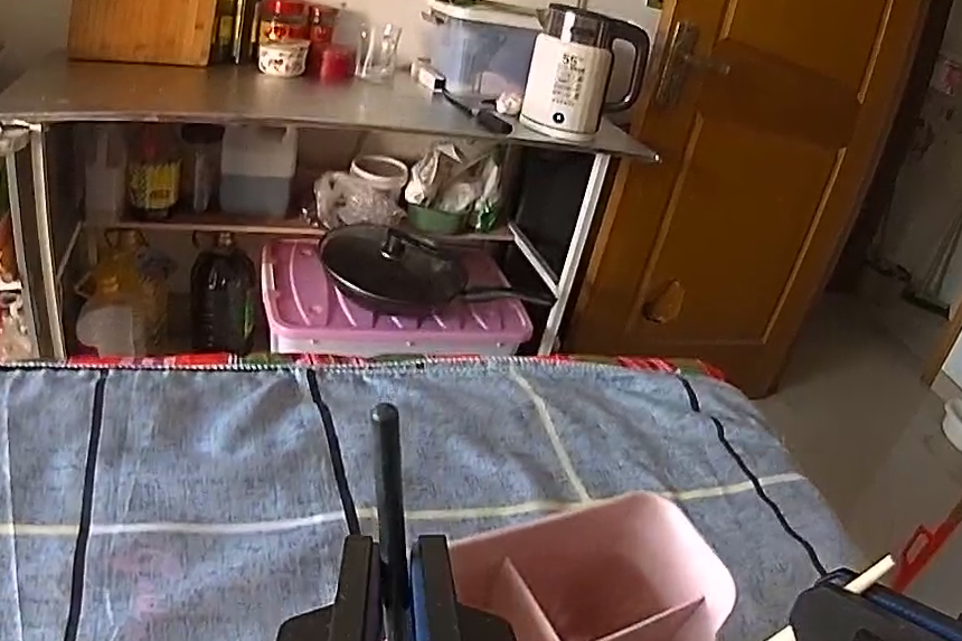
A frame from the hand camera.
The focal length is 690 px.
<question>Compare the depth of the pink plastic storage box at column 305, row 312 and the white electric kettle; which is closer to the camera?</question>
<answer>the white electric kettle</answer>
